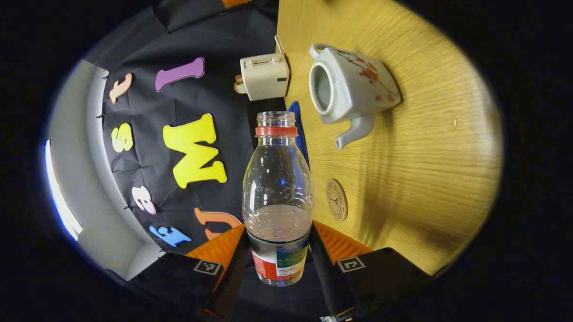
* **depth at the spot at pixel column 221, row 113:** 57.3 cm.
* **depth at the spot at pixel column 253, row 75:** 35.5 cm.
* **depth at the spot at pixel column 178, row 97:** 53.7 cm.
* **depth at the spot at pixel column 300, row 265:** 11.0 cm.
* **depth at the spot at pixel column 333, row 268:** 6.2 cm.
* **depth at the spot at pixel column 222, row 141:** 59.3 cm.
